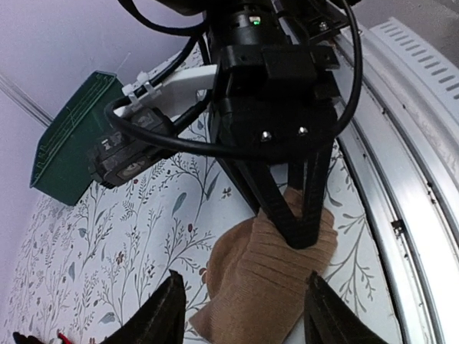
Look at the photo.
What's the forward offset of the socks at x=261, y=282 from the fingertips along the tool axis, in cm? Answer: 1.9 centimetres
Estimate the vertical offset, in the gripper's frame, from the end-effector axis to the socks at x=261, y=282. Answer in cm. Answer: down: 2.0 centimetres
